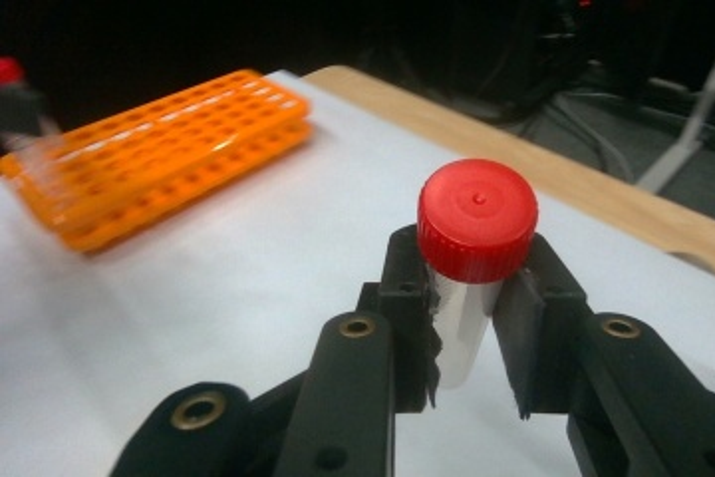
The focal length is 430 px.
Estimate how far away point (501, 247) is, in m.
0.075
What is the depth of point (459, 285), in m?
0.083
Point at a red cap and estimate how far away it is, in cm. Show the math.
Pixel: (477, 203)
Edge pixels: (471, 281), (482, 160)
Apparent size = √((482 − 471)² + (281 − 160)²) = 121 px
Real size ≈ 2.4 cm
Distance from the camera = focal length × real size ÷ apparent size = 430 × 2.4 ÷ 121 = 8.5 cm
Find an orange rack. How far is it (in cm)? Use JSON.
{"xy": [142, 161], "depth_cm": 35.9}
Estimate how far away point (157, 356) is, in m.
0.282
